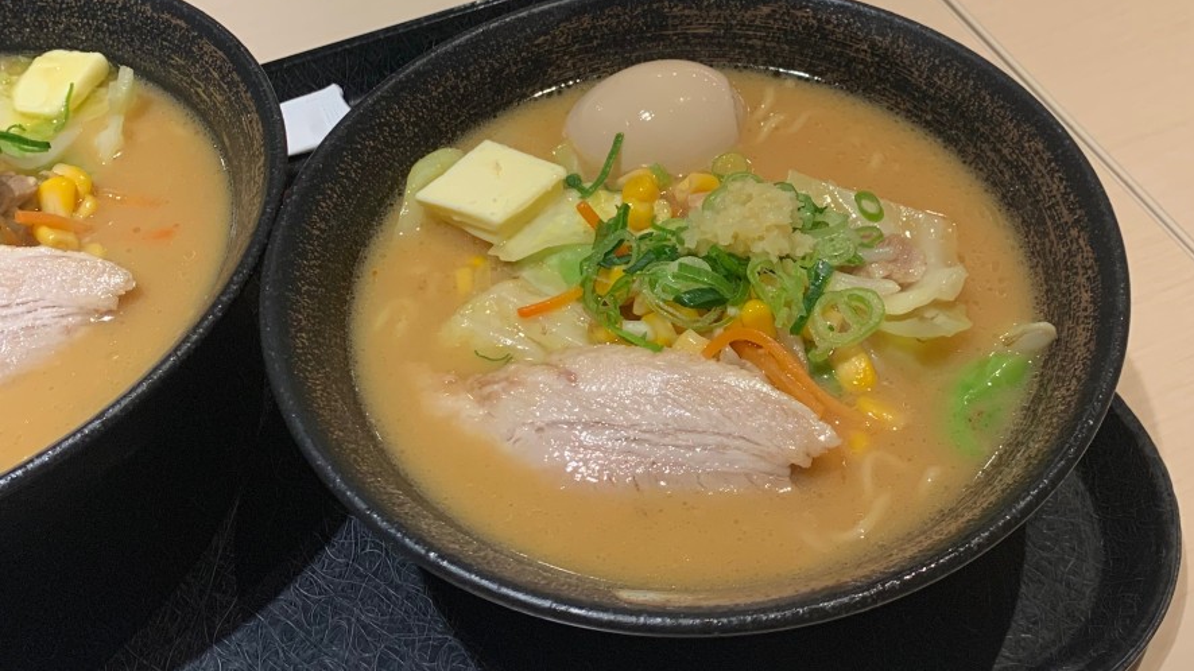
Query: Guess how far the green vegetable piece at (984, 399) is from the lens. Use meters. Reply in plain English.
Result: It's about 0.469 m away.
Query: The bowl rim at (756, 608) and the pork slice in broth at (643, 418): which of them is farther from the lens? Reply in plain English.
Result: The pork slice in broth, by depth.
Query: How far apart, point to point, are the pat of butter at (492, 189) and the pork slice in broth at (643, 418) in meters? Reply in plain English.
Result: I'd say 0.084 m.
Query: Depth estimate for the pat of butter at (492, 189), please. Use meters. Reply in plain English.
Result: I'd estimate 0.510 m.
